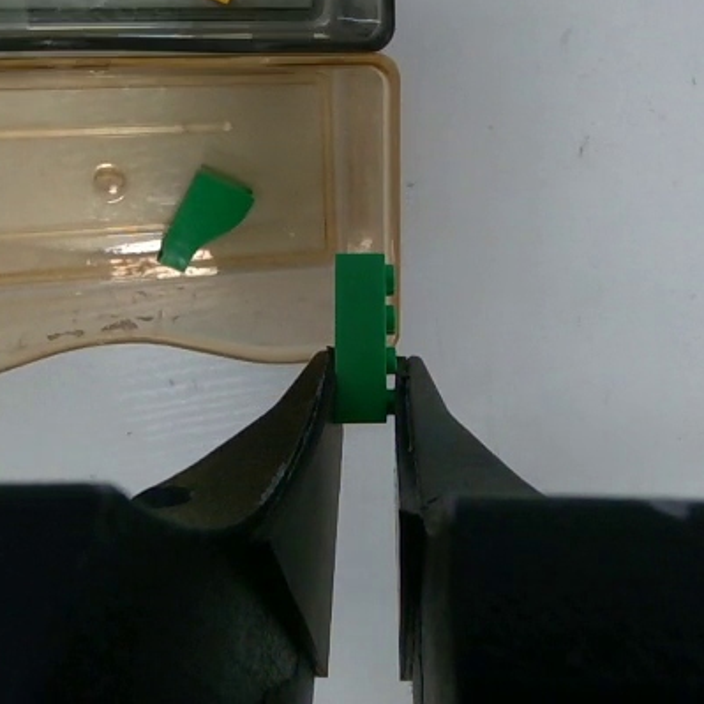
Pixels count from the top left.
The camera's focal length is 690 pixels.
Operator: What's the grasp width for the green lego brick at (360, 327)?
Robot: 1 cm
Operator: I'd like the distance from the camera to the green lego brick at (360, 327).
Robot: 13 cm
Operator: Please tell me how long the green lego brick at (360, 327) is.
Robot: 3 cm
